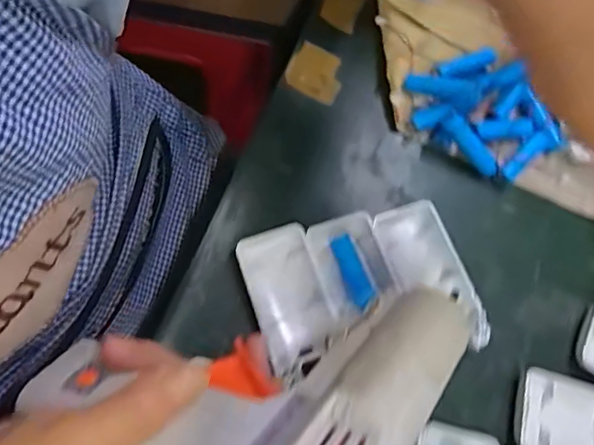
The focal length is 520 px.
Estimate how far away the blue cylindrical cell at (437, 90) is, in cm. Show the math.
Endpoints: (403, 84), (480, 95)
Physical size ≈ 5.5 cm
Size in pixels = √((480 − 403)² + (95 − 84)²) = 78 px
Depth = focal length × physical size ÷ size in pixels = 520 × 5.5 ÷ 78 = 36.7 cm
